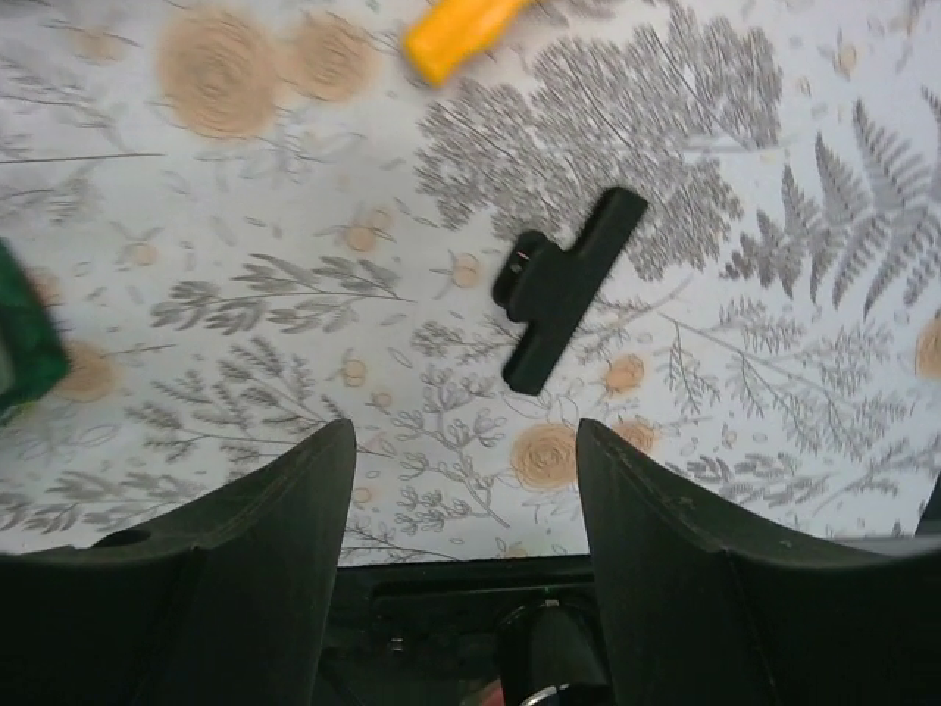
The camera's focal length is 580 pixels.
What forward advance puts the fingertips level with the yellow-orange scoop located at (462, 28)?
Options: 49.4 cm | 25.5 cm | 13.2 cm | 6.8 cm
13.2 cm
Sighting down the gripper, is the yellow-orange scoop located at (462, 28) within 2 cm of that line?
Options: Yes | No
No
